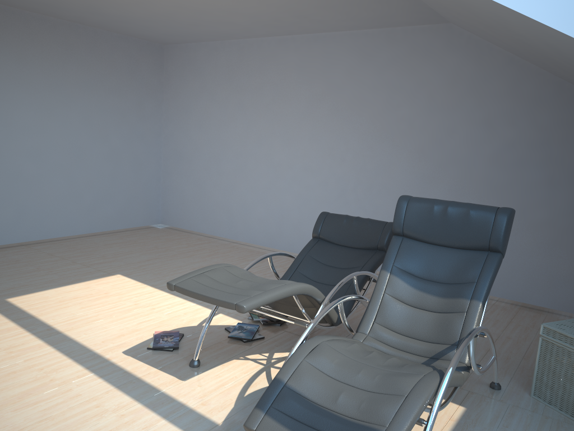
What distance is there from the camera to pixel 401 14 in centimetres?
517

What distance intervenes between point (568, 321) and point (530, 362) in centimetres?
70

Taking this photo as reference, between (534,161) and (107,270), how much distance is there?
15.5 feet

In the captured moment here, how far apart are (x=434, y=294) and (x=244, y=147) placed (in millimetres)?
4631

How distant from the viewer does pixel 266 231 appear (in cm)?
710

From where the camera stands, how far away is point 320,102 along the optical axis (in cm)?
641

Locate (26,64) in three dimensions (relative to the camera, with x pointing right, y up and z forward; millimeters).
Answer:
(-3254, 1888, 6212)

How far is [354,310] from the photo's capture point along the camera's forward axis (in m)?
3.79

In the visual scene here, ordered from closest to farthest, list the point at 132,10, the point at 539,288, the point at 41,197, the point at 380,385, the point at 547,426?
the point at 380,385
the point at 547,426
the point at 539,288
the point at 132,10
the point at 41,197

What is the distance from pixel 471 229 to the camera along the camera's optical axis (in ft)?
10.3

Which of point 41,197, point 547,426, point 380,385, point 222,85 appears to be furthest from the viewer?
point 222,85

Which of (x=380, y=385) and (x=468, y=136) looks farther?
(x=468, y=136)

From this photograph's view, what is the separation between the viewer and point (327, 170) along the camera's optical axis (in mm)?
6445

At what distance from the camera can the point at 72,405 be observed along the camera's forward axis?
9.37 feet

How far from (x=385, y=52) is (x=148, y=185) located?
4300mm

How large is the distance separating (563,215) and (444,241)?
2.44 m

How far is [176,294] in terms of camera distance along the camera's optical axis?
4.91 metres

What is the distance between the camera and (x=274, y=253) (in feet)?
13.2

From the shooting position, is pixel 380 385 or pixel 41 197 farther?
pixel 41 197

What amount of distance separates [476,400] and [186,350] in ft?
6.65

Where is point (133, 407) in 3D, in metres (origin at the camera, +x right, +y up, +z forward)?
(-0.89, -1.11, 2.88)

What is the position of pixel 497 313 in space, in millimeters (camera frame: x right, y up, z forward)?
(2095, -979, 4947)
